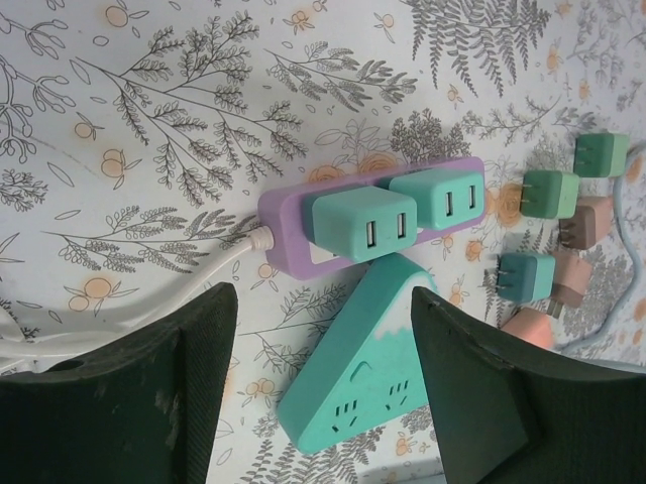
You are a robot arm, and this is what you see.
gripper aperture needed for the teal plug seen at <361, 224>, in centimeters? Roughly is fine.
6 centimeters
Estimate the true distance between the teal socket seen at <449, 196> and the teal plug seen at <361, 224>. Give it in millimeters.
55 millimeters
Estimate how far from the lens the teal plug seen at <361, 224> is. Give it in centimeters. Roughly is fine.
18 centimeters
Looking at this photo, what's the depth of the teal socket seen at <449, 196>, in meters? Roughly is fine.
0.20 meters
